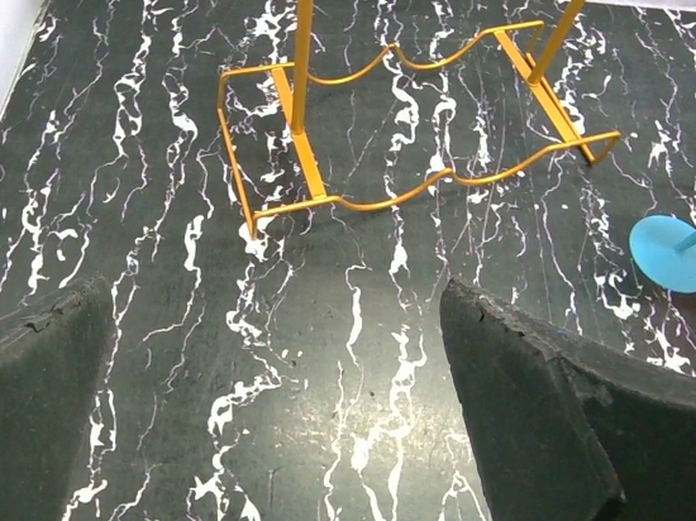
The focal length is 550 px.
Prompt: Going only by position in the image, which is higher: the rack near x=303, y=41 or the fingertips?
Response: the rack near x=303, y=41

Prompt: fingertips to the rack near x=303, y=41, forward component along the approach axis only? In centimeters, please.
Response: ~26.2 centimeters

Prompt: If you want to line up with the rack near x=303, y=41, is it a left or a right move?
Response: right

